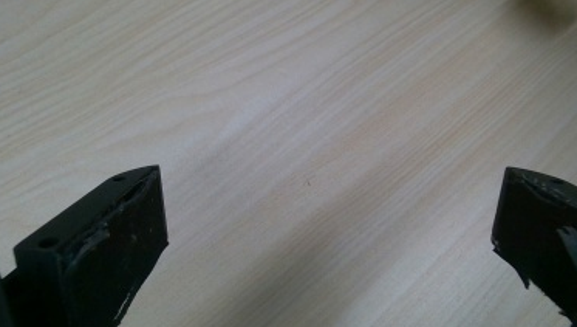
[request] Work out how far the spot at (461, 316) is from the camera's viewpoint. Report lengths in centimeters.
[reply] Roughly 15.9cm.
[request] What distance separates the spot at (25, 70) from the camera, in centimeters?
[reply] Estimated at 19.6cm.
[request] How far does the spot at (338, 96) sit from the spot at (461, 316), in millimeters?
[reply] Estimated: 133mm.
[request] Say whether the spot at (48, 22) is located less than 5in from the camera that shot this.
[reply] No.
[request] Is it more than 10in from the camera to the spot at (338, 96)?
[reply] No.
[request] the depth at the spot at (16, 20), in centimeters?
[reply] 20.8cm, roughly.
